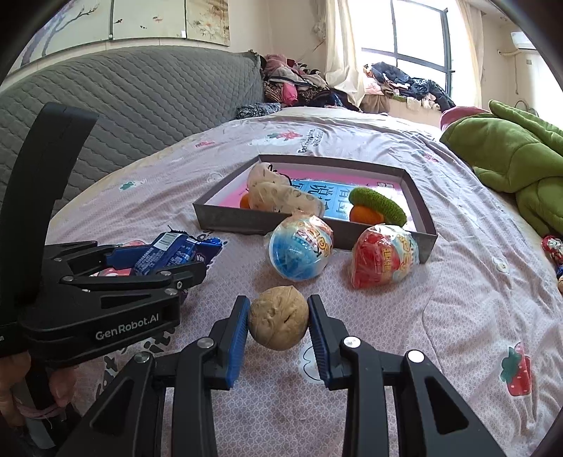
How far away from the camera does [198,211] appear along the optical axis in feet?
0.887

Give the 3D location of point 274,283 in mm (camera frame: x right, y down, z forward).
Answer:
(-4, 33, 190)

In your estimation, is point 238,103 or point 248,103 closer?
point 238,103

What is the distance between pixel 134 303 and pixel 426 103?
3082mm

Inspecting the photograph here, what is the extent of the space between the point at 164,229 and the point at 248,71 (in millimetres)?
1664

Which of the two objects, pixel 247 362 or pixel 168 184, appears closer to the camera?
pixel 247 362

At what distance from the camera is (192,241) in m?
0.163

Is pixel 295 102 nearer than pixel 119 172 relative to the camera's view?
No

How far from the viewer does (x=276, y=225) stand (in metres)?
0.240

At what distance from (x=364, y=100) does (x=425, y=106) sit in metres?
0.820

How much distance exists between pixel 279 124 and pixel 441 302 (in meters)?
0.838

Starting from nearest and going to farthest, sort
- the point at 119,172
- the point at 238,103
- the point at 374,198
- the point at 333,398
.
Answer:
the point at 333,398, the point at 374,198, the point at 119,172, the point at 238,103

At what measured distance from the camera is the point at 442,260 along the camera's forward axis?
0.200 meters

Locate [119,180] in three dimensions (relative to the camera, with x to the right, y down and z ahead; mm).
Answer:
(-456, -187, 470)

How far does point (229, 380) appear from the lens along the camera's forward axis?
6.2cm

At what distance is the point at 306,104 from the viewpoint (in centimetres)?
160.3

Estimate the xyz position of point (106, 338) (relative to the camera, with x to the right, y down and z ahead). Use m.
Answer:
(-0.070, 0.037, 0.060)

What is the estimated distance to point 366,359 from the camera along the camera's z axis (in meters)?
0.063

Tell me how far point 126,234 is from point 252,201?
0.209 metres

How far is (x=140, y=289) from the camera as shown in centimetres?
9.9

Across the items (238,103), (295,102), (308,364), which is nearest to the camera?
(308,364)

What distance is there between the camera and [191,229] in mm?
277

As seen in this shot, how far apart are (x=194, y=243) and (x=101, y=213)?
34.7cm
